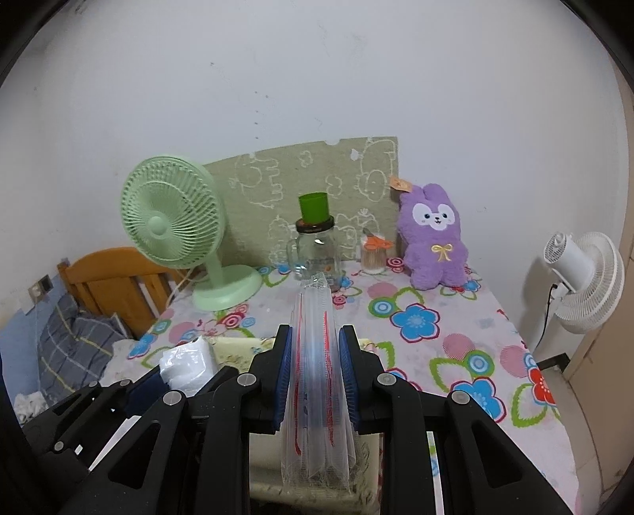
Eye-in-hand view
Q1. What depth would a depth sensor at the camera report for the surface at (x=284, y=237)? Write numbers in words.
A1. Fifty-eight centimetres.

Q2. Guess how far the surface at (x=438, y=409) is from the lens. Write numbers in words.
A2. Six centimetres.

Q3. As seen in the photo, which lies farther from the camera: the surface at (x=266, y=218) or the surface at (x=423, y=384)?
A3. The surface at (x=266, y=218).

Q4. Range to the surface at (x=149, y=450)? Write numbers in words.
A4. Four centimetres.

Q5. Please tell me the depth of the surface at (x=272, y=86) as seen from the camera. Write numbers in words.
A5. Forty-one centimetres.

Q6. Determine whether the surface at (x=325, y=303) is located at a distance greater than 30 centimetres from the camera.
A6. No.

